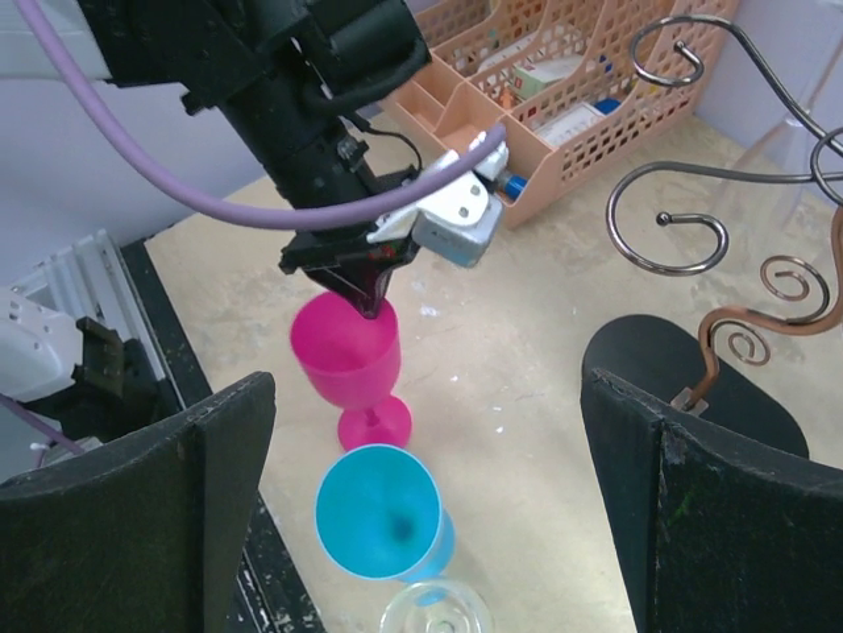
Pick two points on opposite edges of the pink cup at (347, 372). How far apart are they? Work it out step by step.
Physical size ~ 7.2 cm
Edge pixels: (308, 378), (400, 365)
Size in the image = sqrt((400 - 308)**2 + (378 - 365)**2) = 93 px
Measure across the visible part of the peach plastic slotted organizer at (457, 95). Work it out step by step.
Physical size ~ 40.6 cm
Edge pixels: (389, 113), (689, 113)
Size in the image = 689 - 389 = 300 px
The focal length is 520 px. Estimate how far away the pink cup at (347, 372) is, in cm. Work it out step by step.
Depth = focal length * physical size / size in the image = 520 * 7.2 / 93 = 40.3 cm
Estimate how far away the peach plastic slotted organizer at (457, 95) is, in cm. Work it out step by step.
Depth = focal length * physical size / size in the image = 520 * 40.6 / 300 = 70.4 cm
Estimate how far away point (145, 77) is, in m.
0.238
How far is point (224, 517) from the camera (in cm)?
11.3
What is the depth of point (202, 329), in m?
0.615
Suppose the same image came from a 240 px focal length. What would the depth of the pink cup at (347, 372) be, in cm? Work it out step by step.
Depth = focal length * physical size / size in the image = 240 * 7.2 / 93 = 18.6 cm
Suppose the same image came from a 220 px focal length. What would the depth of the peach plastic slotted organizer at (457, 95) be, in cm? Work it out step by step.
Depth = focal length * physical size / size in the image = 220 * 40.6 / 300 = 29.8 cm
